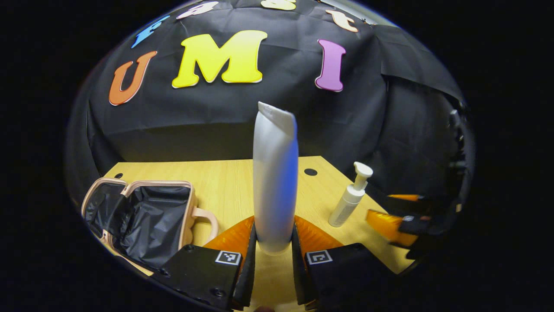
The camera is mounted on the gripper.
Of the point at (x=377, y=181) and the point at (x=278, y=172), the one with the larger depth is the point at (x=377, y=181).
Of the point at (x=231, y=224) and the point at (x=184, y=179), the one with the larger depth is the point at (x=184, y=179).
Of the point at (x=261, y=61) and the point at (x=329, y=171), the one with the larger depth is the point at (x=329, y=171).
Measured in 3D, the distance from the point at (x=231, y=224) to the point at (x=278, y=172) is 25.8 cm.
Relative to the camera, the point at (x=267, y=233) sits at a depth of 9.3 cm.
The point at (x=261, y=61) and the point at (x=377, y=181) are 87.5 cm apart.
